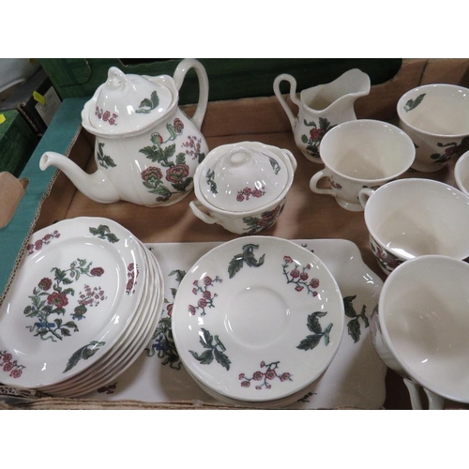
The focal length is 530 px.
[request] The teapot lid located at column 128, row 102, the teacup located at column 361, row 159: bigger?
[reply] the teacup
[request] 30 cm wide hole, the saucer located at column 258, row 319 pass or not
[reply] yes
[request] Okay, the teacup located at column 361, row 159 versus the saucer located at column 258, row 319: which one's closer to the camera?
[reply] the saucer
[request] Say how far the teapot lid located at column 128, row 102 is from the teapot located at column 141, row 140. Report lengths in cm.
[reply] 3.4 cm
[request] Could you estimate how far the teapot lid located at column 128, row 102 is from the camera? Report lengths in cm.
[reply] 47.0 cm
